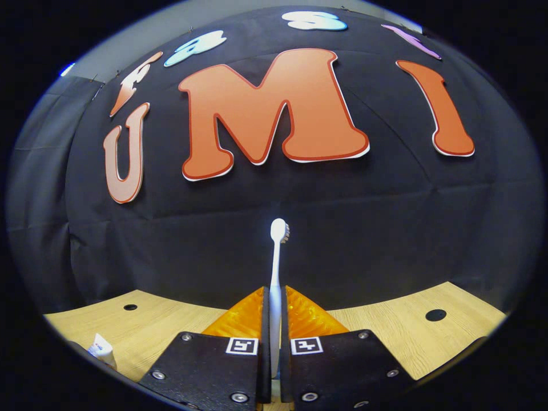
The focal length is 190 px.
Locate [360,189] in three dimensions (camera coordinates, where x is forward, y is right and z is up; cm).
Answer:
(28.6, 14.7, 3.1)

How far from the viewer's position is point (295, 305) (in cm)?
10.5

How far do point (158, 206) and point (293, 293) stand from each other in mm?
389

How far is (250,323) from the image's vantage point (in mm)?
81

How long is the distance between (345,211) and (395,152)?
153 mm

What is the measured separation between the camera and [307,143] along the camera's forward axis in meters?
0.28

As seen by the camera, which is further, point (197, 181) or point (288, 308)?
point (197, 181)

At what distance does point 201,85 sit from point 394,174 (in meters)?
0.43

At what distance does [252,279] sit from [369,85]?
513 millimetres

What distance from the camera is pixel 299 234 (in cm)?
32.7

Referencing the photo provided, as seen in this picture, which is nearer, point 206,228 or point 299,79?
point 299,79

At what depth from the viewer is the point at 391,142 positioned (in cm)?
25.4

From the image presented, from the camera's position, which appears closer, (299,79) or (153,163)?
(299,79)

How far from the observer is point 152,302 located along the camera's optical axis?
439mm

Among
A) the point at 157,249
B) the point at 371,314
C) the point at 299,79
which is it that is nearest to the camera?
the point at 299,79

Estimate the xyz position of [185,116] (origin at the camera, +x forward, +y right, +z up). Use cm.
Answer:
(31.0, -18.6, 21.5)

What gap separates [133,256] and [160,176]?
13.44 inches

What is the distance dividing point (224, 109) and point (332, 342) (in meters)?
0.38

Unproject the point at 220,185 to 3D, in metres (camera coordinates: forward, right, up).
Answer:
(0.332, -0.101, 0.044)

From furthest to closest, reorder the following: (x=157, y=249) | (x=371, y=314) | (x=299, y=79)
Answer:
(x=157, y=249) > (x=371, y=314) > (x=299, y=79)

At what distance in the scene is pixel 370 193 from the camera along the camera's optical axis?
284mm

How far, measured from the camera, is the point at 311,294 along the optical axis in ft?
1.18

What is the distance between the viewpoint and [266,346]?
0.199ft
